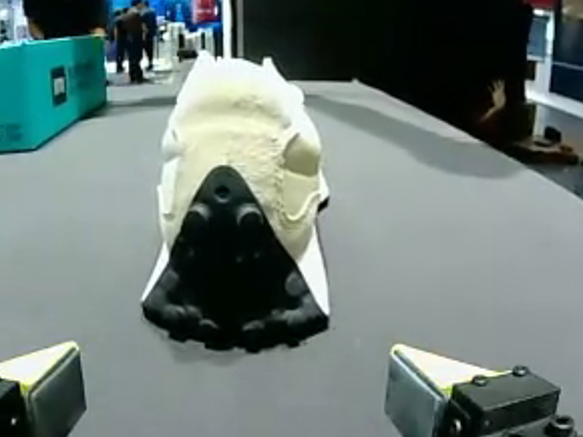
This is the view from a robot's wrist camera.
Between the surface at [222, 101] and the surface at [55, 139], the lens is nearest to the surface at [222, 101].
Between the surface at [374, 323] and the surface at [214, 202], the lens is nearest to the surface at [214, 202].
Between the surface at [397, 339] and the surface at [338, 97], the lens is nearest to the surface at [397, 339].
The camera depth at the surface at [563, 55] is 3692 millimeters.
The real-world distance between the surface at [397, 339] and the surface at [222, 101] is approximately 134 millimeters.
